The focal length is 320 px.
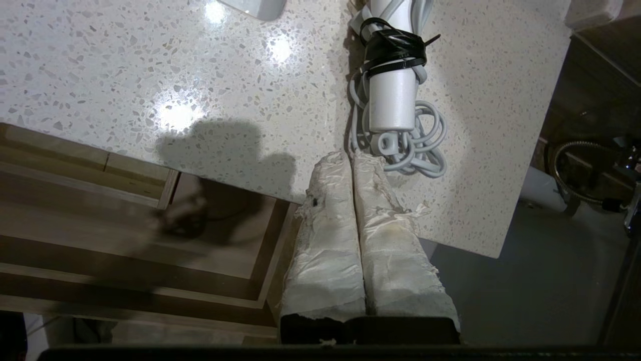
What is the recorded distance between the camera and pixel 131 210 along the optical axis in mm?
691

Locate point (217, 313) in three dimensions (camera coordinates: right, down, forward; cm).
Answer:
(-21.5, 27.3, 65.7)

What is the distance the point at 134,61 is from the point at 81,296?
54.2 centimetres

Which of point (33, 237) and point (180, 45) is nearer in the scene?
point (180, 45)

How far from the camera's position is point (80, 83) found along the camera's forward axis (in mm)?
199

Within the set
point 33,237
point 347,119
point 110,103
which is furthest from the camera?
point 33,237

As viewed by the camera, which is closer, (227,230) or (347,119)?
(347,119)

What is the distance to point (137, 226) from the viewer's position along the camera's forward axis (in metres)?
0.701

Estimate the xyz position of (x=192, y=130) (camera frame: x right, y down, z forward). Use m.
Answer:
(-0.093, -0.035, 0.230)

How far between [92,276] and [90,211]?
0.438 ft

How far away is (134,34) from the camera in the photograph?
20.6 centimetres

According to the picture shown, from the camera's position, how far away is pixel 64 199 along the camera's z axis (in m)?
0.641

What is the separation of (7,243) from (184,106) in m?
0.657

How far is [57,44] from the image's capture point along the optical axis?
0.193m

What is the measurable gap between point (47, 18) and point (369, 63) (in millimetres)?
211

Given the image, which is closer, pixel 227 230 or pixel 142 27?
pixel 142 27

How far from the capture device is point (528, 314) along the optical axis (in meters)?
0.892

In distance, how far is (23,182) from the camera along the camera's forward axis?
2.010 ft

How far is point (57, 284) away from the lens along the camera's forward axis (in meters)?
0.564

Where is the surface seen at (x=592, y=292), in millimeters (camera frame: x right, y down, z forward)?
(676, 282, 799)

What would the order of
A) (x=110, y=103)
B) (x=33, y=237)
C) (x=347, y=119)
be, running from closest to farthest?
(x=110, y=103) → (x=347, y=119) → (x=33, y=237)

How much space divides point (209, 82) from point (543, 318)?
3.368 feet
